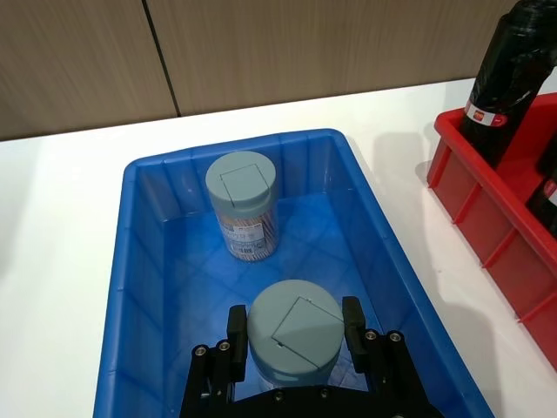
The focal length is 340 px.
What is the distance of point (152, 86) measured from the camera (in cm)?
39.4

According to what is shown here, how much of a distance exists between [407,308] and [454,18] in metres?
0.38

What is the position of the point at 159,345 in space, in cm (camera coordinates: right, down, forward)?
(-8.0, 9.5, 22.9)

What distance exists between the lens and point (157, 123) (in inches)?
16.09

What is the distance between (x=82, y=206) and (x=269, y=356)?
0.843 ft

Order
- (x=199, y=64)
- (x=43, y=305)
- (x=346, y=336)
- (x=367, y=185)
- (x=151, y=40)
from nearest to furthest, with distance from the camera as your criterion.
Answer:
(x=346, y=336) < (x=367, y=185) < (x=43, y=305) < (x=151, y=40) < (x=199, y=64)

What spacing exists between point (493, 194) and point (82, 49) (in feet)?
1.31

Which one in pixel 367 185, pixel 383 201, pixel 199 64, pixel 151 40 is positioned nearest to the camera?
pixel 367 185

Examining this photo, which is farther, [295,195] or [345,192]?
[295,195]

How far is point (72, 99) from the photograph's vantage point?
386 mm

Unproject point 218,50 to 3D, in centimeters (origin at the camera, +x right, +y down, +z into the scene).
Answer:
(-6.8, -17.0, 37.8)

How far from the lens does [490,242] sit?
0.26 m

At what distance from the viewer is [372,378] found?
0.477 feet

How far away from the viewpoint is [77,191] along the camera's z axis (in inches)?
13.36

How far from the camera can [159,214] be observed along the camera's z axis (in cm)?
29.4

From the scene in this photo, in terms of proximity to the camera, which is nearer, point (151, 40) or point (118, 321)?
point (118, 321)

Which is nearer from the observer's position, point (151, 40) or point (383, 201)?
point (383, 201)

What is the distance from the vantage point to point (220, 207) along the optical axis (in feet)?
0.71

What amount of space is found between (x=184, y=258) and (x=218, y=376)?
0.14 meters

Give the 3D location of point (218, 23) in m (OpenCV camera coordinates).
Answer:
(-0.065, -0.189, 0.358)

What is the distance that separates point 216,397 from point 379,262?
0.423 feet

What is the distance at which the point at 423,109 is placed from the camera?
421 mm

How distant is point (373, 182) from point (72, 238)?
28.6 cm
